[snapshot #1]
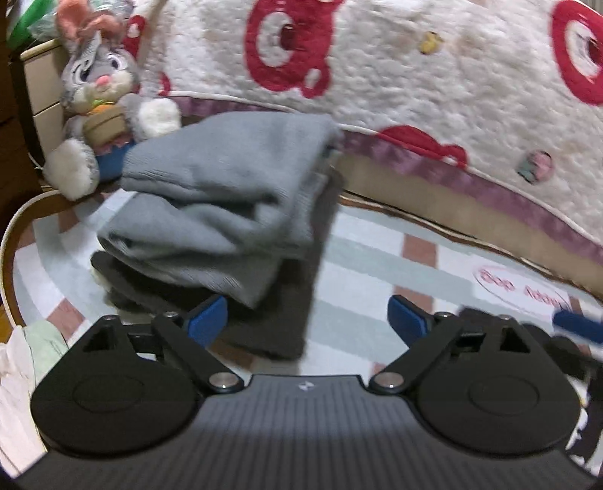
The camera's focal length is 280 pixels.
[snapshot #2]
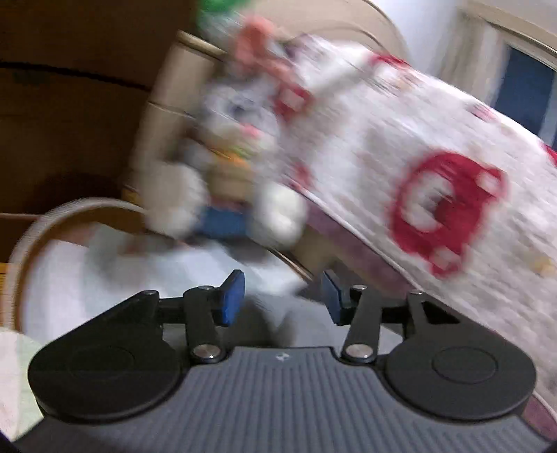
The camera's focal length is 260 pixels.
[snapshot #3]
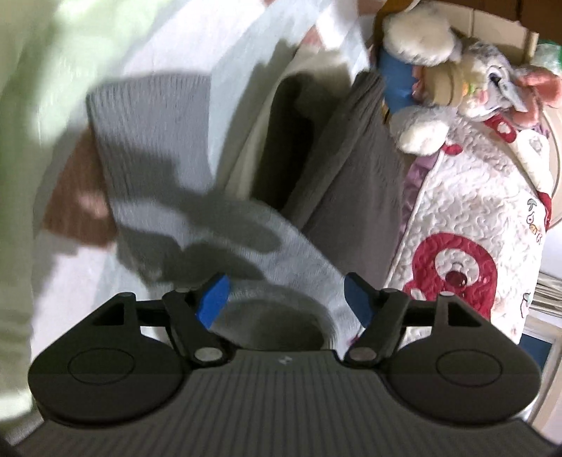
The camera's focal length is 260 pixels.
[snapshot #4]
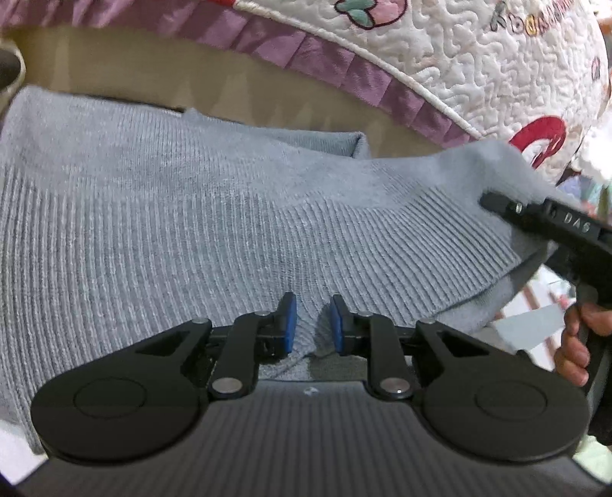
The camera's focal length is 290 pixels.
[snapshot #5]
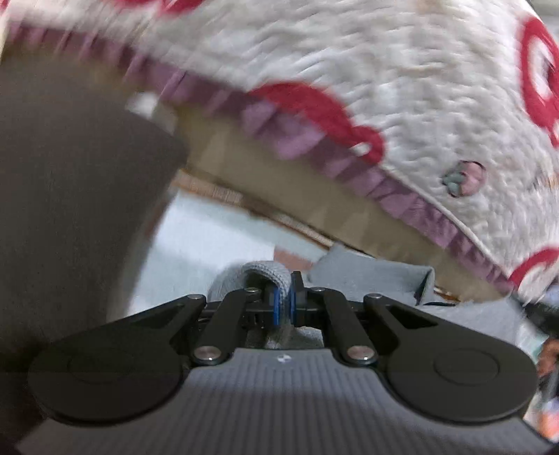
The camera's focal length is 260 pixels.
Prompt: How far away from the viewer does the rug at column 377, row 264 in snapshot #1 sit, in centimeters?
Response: 43.0 cm

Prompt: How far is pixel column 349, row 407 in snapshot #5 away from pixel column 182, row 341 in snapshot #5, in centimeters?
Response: 5.3 cm

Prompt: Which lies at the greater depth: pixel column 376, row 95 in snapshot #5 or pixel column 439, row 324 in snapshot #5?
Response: Pixel column 376, row 95 in snapshot #5

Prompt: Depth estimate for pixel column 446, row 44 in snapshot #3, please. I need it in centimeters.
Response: 29.6 cm

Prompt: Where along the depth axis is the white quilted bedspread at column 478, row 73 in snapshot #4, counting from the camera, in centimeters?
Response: 28.1 cm

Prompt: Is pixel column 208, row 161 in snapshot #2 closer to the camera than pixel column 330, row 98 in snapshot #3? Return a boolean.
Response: False

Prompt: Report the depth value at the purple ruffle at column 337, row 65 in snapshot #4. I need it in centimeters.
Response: 26.4 cm

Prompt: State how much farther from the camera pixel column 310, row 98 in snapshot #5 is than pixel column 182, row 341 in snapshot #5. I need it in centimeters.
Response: 18.2 cm

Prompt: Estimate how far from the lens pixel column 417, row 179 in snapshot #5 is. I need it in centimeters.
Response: 32.4 cm

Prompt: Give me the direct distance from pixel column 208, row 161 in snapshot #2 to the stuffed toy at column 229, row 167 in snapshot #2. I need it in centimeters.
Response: 4.1 cm

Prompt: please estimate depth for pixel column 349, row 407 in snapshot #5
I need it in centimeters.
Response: 4.3 cm

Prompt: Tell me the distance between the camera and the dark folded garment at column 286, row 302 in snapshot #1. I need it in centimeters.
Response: 25.6 cm

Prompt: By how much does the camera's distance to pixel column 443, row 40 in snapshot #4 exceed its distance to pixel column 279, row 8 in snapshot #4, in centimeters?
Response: 4.4 cm

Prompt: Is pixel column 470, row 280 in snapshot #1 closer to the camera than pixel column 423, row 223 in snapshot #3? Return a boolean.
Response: True

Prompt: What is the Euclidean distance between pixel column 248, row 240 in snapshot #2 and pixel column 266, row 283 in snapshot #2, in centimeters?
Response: 13.6 cm

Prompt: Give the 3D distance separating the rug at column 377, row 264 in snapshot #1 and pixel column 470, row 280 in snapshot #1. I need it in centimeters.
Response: 17.3 cm

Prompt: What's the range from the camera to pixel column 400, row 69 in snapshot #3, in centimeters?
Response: 40.3 cm

